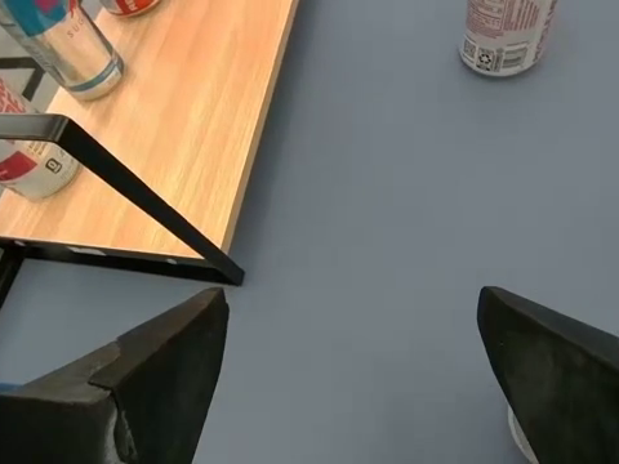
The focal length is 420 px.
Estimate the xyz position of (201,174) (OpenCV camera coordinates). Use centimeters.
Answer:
(-7.8, -4.1, 30.3)

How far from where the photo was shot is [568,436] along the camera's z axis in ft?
0.240

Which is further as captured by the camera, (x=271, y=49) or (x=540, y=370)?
(x=271, y=49)

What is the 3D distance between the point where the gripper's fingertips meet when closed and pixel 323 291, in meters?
0.187

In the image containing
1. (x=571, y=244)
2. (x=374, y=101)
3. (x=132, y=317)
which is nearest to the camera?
(x=571, y=244)

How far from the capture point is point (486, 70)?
33.1 centimetres

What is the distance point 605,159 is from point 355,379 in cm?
23.6

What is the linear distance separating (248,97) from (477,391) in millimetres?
263

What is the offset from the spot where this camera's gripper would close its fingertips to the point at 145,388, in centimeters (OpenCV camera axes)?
(-3.7, 0.5, -4.4)

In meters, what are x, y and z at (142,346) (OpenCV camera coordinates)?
(-0.029, 0.020, 0.072)

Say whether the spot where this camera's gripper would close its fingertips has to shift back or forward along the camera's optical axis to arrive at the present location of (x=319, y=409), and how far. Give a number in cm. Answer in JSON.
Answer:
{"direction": "forward", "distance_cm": 15.2}

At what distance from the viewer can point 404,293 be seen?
28.2cm

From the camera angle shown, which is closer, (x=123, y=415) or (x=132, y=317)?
(x=123, y=415)

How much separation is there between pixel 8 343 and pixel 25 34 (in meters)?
0.232

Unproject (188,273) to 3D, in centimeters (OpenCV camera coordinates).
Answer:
(-9.3, 3.2, 32.3)

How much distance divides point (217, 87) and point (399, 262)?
0.660 feet

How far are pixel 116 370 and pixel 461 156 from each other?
1.000 feet

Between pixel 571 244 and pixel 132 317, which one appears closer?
pixel 571 244

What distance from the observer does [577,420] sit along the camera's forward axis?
2.79 inches

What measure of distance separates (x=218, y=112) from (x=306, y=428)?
0.237 meters

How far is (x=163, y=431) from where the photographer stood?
0.236ft

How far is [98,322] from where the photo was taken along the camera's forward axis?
31.9cm

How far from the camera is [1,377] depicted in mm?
315

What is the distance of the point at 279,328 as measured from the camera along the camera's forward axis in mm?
289

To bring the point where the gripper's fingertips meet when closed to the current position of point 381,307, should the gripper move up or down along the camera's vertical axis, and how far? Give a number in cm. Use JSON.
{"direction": "down", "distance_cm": 3.1}

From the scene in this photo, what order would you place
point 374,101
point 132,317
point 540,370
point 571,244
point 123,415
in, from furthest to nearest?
point 374,101, point 132,317, point 571,244, point 540,370, point 123,415

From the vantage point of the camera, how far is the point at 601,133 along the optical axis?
0.997ft
